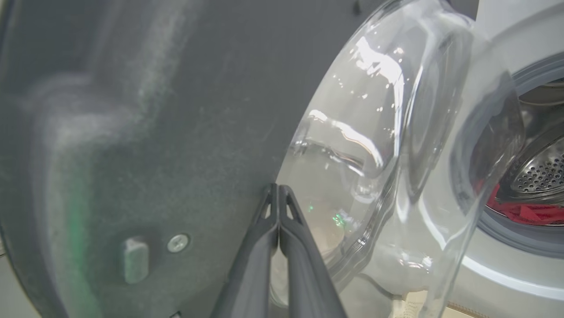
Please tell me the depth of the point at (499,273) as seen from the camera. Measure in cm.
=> about 38.2 centimetres
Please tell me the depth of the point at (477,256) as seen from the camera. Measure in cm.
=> about 39.7 centimetres
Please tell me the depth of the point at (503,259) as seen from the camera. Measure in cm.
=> about 37.2 centimetres
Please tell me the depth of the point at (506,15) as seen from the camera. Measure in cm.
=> about 26.9 centimetres
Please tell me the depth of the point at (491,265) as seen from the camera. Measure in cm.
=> about 38.7 centimetres
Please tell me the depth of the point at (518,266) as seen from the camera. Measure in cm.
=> about 36.1 centimetres
